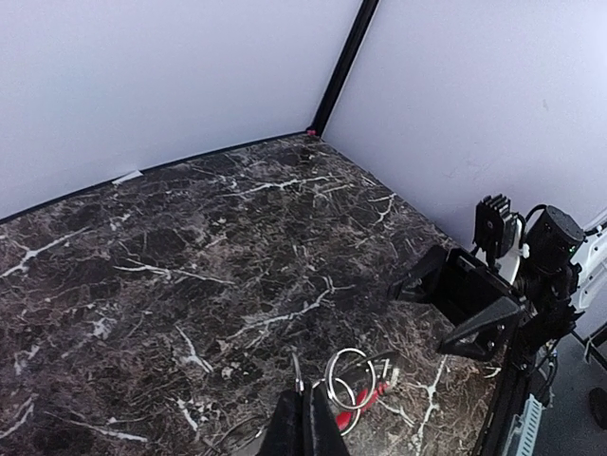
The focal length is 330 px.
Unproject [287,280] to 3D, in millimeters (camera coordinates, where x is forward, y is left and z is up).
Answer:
(479, 11, -75)

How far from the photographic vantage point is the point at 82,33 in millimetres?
322

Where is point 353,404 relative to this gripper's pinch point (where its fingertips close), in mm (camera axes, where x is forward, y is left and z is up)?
(269, -69, -162)

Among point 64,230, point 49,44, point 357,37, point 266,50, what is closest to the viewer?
point 49,44

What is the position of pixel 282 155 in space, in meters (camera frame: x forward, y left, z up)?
(0.746, 0.031, 0.172)

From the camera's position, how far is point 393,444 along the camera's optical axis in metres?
0.333

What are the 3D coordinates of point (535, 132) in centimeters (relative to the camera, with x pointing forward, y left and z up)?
(57.6, -54.2, 21.9)

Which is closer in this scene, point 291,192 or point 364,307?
point 364,307

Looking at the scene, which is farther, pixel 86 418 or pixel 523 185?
pixel 523 185

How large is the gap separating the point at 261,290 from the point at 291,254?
0.095m

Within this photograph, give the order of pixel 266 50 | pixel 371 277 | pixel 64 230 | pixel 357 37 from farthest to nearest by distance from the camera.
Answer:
1. pixel 357 37
2. pixel 266 50
3. pixel 371 277
4. pixel 64 230

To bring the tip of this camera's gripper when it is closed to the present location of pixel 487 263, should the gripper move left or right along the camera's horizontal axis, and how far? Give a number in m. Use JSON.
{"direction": "right", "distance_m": 0.189}

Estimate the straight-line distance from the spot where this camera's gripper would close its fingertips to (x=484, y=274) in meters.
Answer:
0.255

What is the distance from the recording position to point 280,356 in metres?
0.385

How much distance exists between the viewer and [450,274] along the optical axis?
32.4 cm

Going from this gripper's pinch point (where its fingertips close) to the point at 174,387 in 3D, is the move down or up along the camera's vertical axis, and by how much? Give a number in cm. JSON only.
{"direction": "down", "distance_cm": 11.8}

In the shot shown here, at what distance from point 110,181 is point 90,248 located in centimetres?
16.9

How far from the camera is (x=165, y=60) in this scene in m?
0.459

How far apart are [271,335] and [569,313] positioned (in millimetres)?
526

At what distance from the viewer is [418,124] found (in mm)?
767

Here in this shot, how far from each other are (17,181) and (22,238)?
93 mm

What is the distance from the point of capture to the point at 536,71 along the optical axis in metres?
0.524

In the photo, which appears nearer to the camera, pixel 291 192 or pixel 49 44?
pixel 49 44

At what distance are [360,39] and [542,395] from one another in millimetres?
942

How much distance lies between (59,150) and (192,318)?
337 mm

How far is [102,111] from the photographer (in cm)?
43.1

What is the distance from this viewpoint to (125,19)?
357 mm
